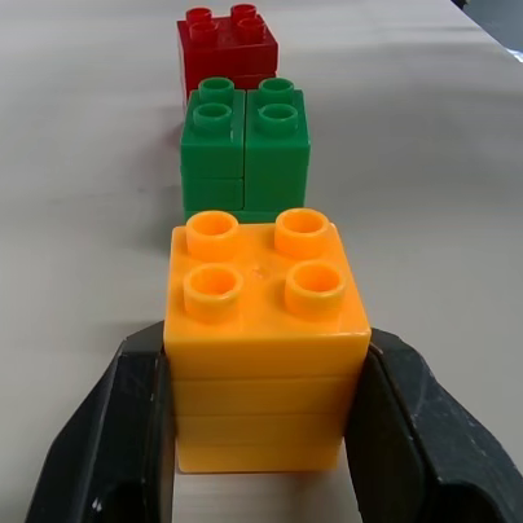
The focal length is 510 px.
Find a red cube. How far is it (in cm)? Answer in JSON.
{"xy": [227, 45], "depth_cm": 16.0}
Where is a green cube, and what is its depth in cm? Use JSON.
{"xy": [244, 150], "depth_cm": 11.0}
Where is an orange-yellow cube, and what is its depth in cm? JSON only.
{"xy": [263, 324], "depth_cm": 7.9}
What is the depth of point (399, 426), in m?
0.070
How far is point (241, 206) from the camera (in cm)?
11.9
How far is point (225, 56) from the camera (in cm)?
15.9
